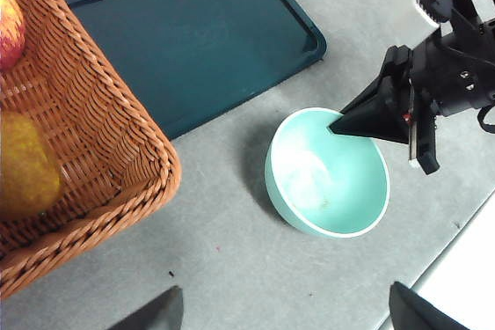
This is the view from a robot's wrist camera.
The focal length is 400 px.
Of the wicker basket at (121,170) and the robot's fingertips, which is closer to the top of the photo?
the wicker basket at (121,170)
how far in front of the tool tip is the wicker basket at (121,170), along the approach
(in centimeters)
19.6 centimeters
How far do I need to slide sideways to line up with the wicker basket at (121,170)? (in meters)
0.131 meters to the left
